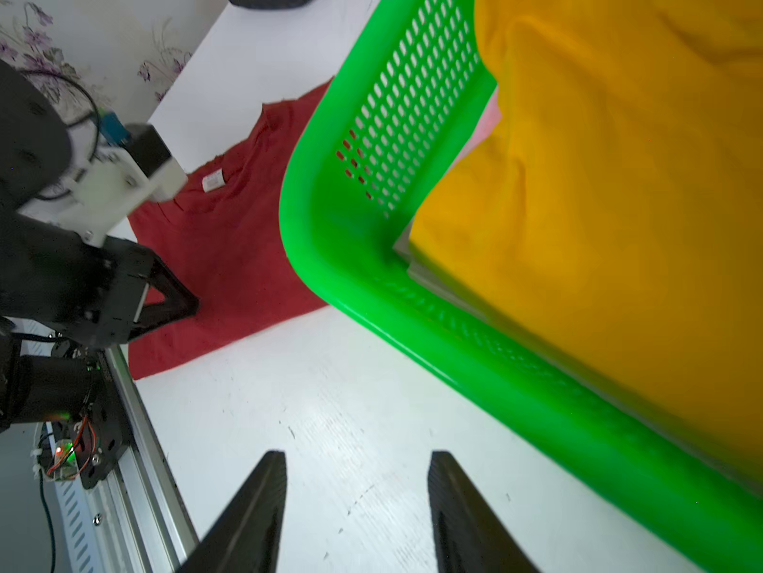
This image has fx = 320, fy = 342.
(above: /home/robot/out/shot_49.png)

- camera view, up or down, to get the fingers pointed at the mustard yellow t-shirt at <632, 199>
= up
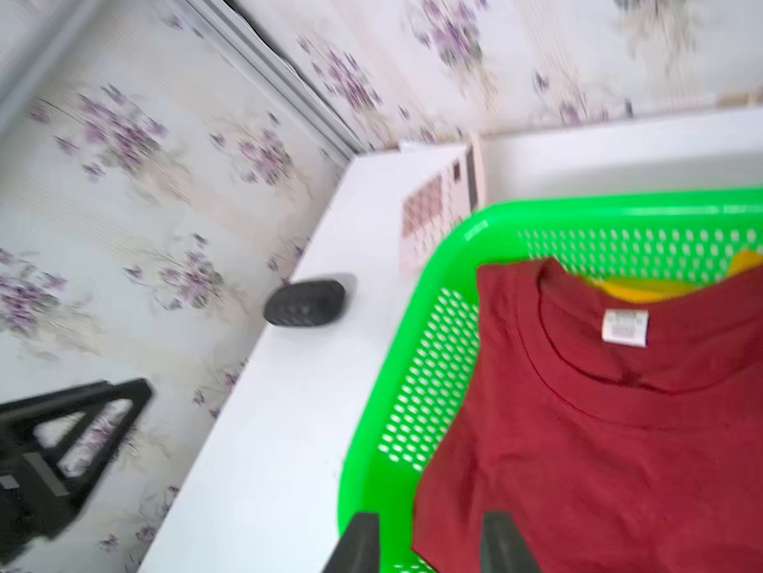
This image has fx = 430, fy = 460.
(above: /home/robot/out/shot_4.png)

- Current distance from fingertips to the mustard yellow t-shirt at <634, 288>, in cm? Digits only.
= 25.7
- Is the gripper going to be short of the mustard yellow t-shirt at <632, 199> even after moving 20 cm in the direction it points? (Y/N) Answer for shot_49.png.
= N.
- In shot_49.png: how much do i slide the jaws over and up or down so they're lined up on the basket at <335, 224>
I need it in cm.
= left: 1.0 / up: 3.1
